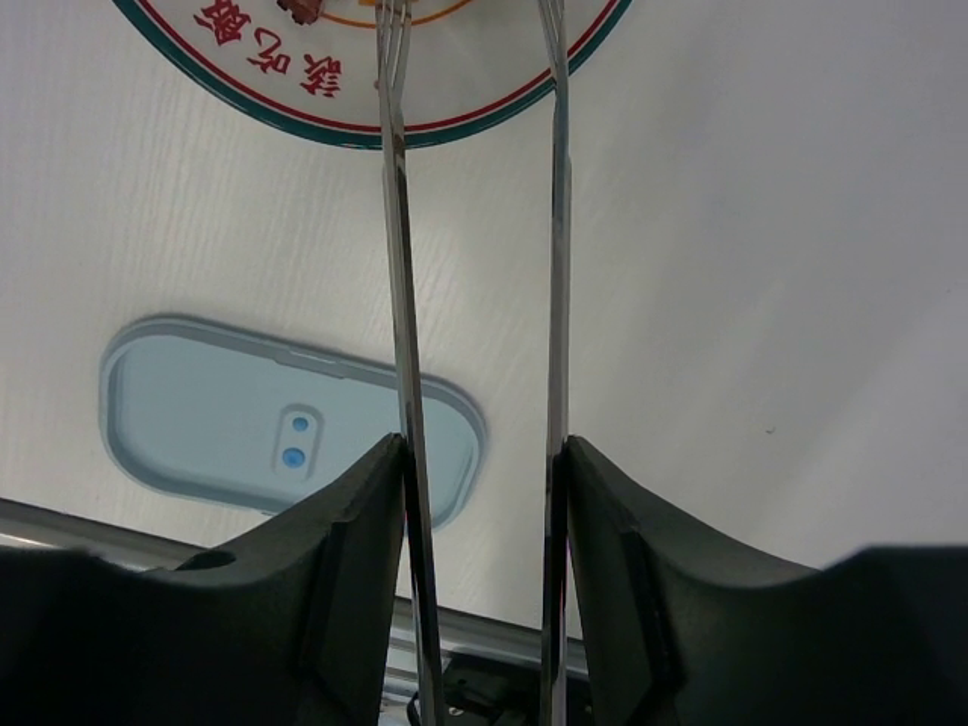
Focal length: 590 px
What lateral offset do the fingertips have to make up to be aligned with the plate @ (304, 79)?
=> Left 64 millimetres.
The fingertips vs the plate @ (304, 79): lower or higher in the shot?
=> Lower.
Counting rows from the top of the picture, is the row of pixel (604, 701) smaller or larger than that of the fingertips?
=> Larger.
